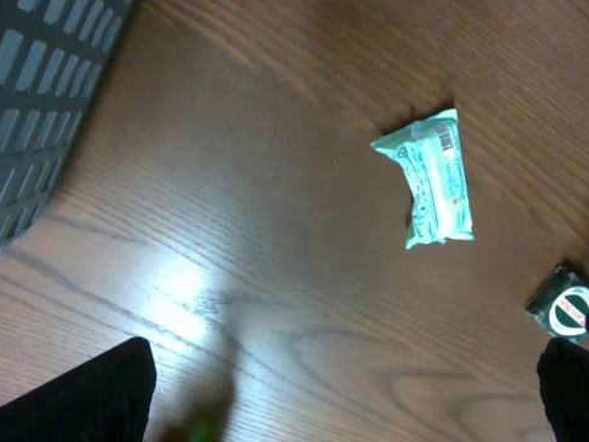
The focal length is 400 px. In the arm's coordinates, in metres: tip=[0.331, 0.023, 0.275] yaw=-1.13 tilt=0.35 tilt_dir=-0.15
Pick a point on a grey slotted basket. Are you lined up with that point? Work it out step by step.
Grey slotted basket: pixel (30, 46)
Where the gripper would land: (281, 205)
Gap right in the picture ≈ -0.126 m
Gap up in the picture ≈ 0.099 m
Picture right, in the arm's axes = (cos(yaw), sin(yaw)) = (cos(-1.13), sin(-1.13)) = (0.427, -0.904)
Picture up, in the arm's axes = (-sin(yaw), cos(yaw)) = (0.904, 0.427)
Move = gap right × picture right + gap up × picture up = -0.126 × (0.427, -0.904) + 0.099 × (0.904, 0.427) = (0.036, 0.156) m
New position = tip + move = (0.331, 0.023) + (0.036, 0.156) = (0.367, 0.179) m
Length of the move = √(0.036² + 0.156²) = 0.160 m
Lined up (within 0.02 m)? 0.160 ≥ 0.02, so no
